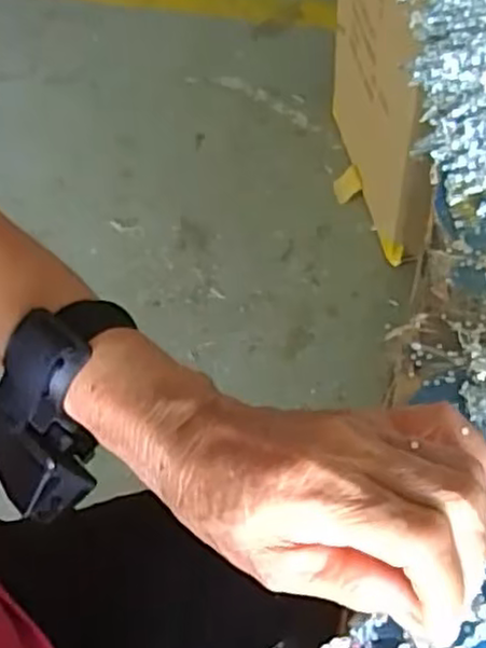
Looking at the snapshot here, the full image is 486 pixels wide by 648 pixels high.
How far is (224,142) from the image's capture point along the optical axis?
138.4 centimetres

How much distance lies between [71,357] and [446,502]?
158mm

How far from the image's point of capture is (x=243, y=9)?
5.458 feet

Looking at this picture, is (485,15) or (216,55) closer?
(485,15)

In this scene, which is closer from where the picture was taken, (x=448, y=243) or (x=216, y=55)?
(x=448, y=243)

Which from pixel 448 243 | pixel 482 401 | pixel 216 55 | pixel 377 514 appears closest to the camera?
pixel 377 514

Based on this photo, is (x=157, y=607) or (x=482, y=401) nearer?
(x=482, y=401)

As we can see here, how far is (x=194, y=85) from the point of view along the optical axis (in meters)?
1.557

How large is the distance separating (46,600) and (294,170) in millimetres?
978

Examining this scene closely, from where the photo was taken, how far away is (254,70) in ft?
5.069

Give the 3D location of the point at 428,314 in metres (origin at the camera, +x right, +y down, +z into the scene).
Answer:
(0.095, -0.005, 0.366)

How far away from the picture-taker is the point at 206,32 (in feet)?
5.140

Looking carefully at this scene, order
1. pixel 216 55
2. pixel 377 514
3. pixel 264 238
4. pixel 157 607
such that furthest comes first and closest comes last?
pixel 216 55 → pixel 264 238 → pixel 157 607 → pixel 377 514

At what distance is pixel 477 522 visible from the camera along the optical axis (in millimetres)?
232

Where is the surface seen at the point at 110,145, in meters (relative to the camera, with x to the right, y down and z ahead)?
(-0.233, -0.324, 1.392)

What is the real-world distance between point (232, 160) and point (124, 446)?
1128mm

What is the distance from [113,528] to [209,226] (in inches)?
31.55

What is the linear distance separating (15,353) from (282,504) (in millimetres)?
137

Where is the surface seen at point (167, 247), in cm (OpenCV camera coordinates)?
(-12.0, -12.8, 126.6)

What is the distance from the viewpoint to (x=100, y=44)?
1.645 m

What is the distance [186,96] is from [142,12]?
1.194 ft

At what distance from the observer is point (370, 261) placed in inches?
47.37

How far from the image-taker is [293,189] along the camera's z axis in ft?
4.360
